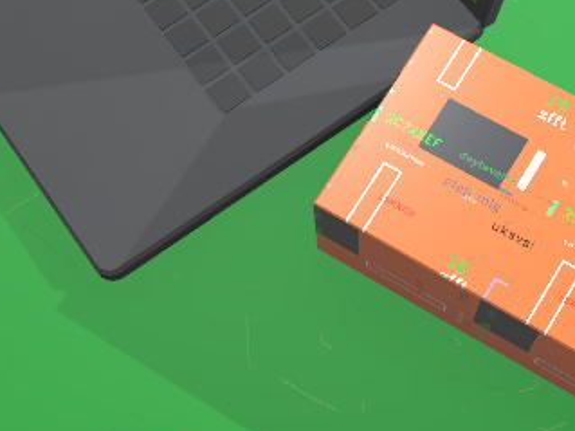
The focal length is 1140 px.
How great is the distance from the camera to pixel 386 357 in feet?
1.723

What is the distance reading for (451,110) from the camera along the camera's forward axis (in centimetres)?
50.3

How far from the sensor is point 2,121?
0.567 m

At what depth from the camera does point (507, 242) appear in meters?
0.480

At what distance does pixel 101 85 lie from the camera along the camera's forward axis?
22.46 inches

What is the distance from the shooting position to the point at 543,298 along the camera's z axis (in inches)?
18.52

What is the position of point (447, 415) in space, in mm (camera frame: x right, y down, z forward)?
(73, 91, 514)

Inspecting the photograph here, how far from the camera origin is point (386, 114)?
1.654 ft

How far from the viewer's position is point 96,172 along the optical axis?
21.81 inches

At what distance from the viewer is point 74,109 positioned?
56.7cm
